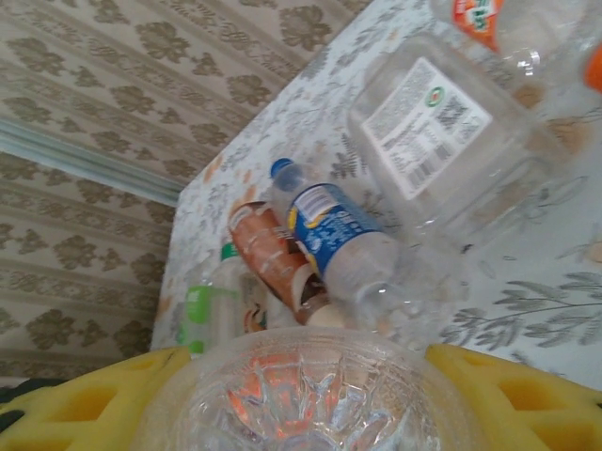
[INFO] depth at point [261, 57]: 52 centimeters
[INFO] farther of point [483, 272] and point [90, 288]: point [90, 288]
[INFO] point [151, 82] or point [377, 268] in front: point [377, 268]
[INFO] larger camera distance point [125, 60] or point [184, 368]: point [125, 60]
